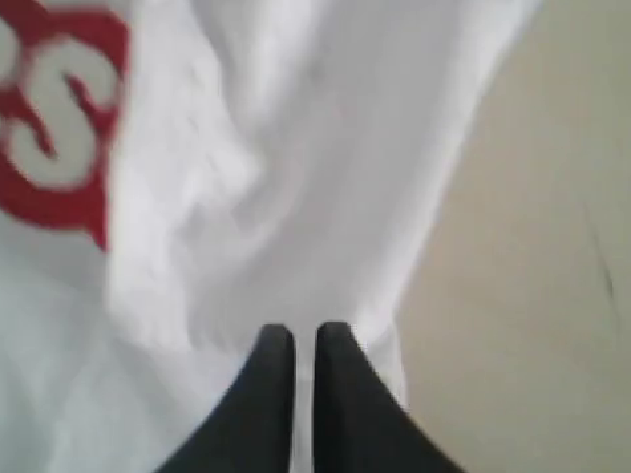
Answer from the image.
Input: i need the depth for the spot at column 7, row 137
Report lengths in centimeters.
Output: 21.1 centimeters.
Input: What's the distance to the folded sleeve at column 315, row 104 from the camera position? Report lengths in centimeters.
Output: Roughly 22.0 centimeters from the viewpoint.
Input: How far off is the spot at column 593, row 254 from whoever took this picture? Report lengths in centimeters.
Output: 23.2 centimeters, roughly.
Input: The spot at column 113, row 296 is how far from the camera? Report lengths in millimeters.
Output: It's roughly 211 millimeters from the lens.
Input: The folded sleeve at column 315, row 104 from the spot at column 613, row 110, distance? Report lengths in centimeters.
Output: It's about 10.6 centimeters.
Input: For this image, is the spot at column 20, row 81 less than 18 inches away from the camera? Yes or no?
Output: Yes.
